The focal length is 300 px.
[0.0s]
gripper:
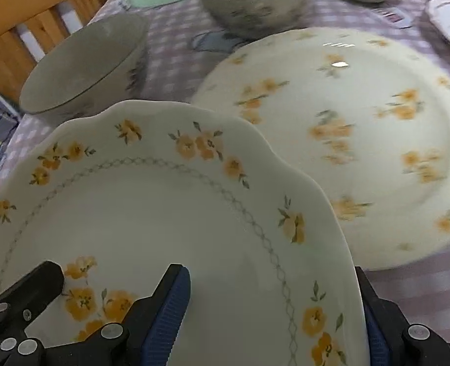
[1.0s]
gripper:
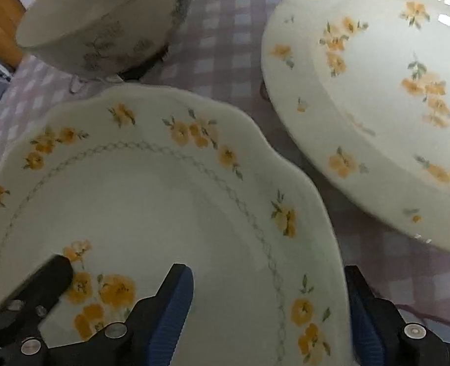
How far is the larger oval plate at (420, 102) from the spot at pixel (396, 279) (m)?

0.101

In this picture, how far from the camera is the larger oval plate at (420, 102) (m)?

0.143

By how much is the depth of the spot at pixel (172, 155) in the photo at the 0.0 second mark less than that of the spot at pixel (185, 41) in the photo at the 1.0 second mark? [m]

0.059

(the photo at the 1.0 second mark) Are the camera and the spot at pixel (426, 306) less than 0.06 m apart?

no

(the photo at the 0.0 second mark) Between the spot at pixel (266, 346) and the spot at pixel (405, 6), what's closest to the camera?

spot at pixel (266, 346)

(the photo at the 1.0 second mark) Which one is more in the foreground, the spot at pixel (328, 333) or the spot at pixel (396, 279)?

spot at pixel (328, 333)

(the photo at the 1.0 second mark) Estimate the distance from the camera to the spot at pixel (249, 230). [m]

0.119

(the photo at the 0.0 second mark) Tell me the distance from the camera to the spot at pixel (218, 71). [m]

0.222

